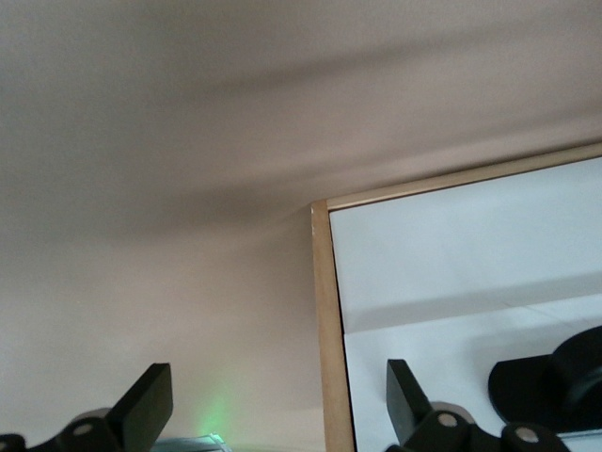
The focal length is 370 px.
<question>The spot at x=241, y=144 is how far from the camera? Use a full sentence.</question>
<answer>In camera coordinates, the spot at x=241, y=144 has a depth of 23.5 cm.</answer>
<question>From where the camera stands, is the spot at x=231, y=303 or the spot at x=525, y=244 closer? Use a full sentence.</question>
<answer>Checking the spot at x=231, y=303 against the spot at x=525, y=244, the one with less depth is the spot at x=525, y=244.</answer>
<question>I'd like the distance from the camera to the panel at x=452, y=272. Use a full sentence.</question>
<answer>From the lens, the panel at x=452, y=272 is about 19.6 cm away.</answer>
<question>Report the depth value at the spot at x=4, y=191. Use a full sentence.</question>
<answer>The spot at x=4, y=191 sits 25.2 cm from the camera.</answer>
<question>please estimate depth for the spot at x=126, y=38
Use a full sentence.</question>
<answer>In camera coordinates, the spot at x=126, y=38 has a depth of 19.3 cm.</answer>
<question>Check which of the spot at x=292, y=390 and the spot at x=289, y=49 is farther from the camera. Use a full sentence.</question>
<answer>Seen from the camera, of the spot at x=292, y=390 and the spot at x=289, y=49 the further one is the spot at x=292, y=390.</answer>
